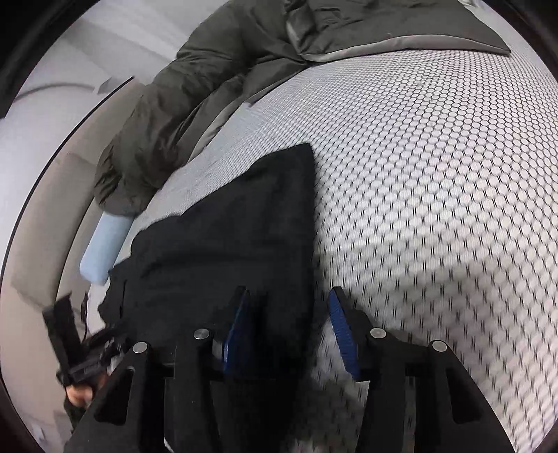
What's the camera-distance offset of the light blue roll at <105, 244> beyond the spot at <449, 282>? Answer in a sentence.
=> Subtracting the depth of the spot at <449, 282> from that of the light blue roll at <105, 244> gives 552 mm.
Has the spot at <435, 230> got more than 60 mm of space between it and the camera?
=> Yes
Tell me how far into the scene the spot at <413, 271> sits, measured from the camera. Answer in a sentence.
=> Along the camera's viewing axis, the spot at <413, 271> is 110 mm out.
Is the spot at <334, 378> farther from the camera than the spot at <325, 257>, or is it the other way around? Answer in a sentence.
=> As for the spot at <334, 378> and the spot at <325, 257>, the farther away is the spot at <325, 257>.
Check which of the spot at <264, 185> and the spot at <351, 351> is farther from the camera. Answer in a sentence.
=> Measured from the camera, the farther of the spot at <264, 185> and the spot at <351, 351> is the spot at <264, 185>.
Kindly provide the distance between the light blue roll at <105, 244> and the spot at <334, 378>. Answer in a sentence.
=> The segment joining the light blue roll at <105, 244> and the spot at <334, 378> has a length of 950 mm.
